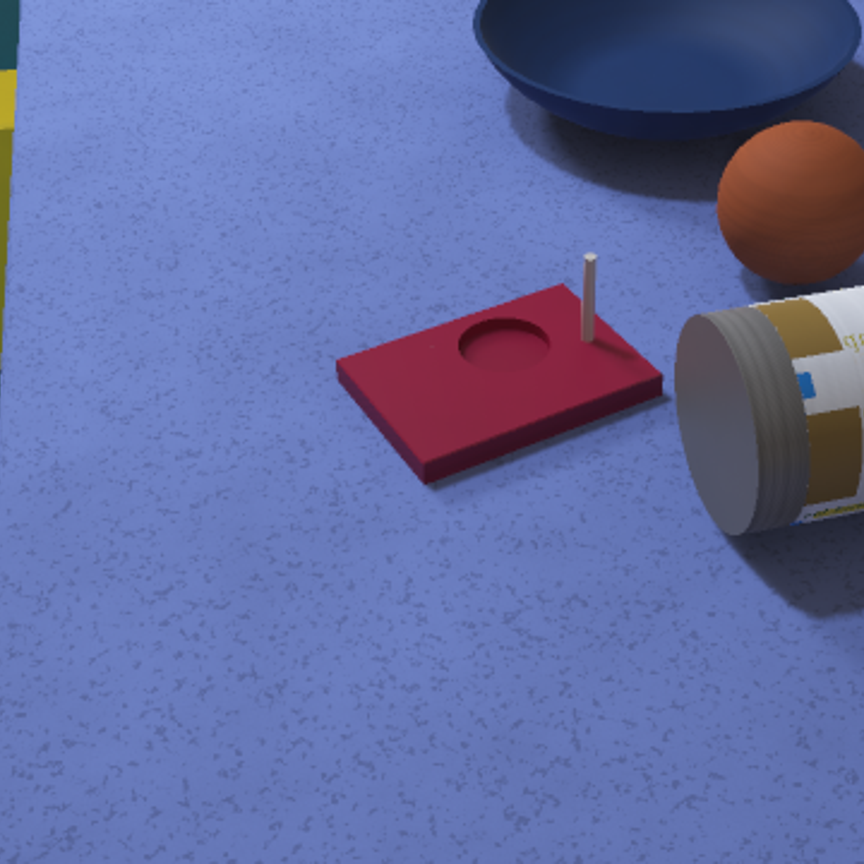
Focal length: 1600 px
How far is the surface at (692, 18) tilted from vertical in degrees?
57
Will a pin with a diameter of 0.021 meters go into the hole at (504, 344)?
yes
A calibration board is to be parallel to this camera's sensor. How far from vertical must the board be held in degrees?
39
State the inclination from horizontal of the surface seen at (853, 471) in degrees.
86
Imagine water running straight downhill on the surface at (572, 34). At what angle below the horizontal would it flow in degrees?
32
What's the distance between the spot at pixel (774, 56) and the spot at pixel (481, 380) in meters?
0.261
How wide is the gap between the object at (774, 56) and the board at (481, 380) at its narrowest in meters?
0.086
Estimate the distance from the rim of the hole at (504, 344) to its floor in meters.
0.005
